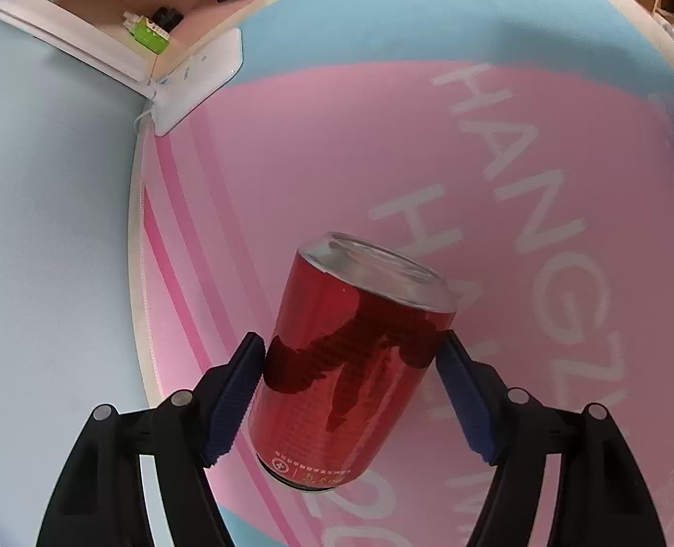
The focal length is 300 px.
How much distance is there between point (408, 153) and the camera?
6.60 inches

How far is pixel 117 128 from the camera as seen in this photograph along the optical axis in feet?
1.060

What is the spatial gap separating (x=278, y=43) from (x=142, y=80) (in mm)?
186

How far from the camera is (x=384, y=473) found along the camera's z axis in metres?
0.149

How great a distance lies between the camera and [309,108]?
0.667ft

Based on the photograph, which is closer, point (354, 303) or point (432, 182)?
point (354, 303)

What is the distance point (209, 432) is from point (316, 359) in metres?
0.040

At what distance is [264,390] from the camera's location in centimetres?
10.7

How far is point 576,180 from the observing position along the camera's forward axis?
12.3cm

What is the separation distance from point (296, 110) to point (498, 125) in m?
0.149

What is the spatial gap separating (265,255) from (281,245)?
1.5 cm

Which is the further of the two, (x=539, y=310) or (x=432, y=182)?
(x=432, y=182)

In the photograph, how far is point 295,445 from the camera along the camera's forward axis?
0.322 ft

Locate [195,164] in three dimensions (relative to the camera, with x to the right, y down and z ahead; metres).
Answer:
(-0.137, -0.104, 0.252)

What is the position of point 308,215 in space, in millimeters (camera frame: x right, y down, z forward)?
(-19, -38, 191)

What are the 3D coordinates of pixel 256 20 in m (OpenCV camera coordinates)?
(-0.106, -0.319, 0.264)

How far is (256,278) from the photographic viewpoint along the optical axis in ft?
0.662

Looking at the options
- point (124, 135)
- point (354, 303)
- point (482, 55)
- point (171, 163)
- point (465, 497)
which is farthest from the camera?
point (124, 135)

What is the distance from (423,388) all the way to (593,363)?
99mm

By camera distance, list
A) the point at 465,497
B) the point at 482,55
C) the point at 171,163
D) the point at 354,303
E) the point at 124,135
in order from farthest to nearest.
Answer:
the point at 124,135, the point at 171,163, the point at 482,55, the point at 465,497, the point at 354,303

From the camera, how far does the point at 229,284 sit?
0.212 meters

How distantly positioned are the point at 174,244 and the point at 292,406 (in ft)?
0.710

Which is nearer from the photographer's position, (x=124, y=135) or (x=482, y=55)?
(x=482, y=55)
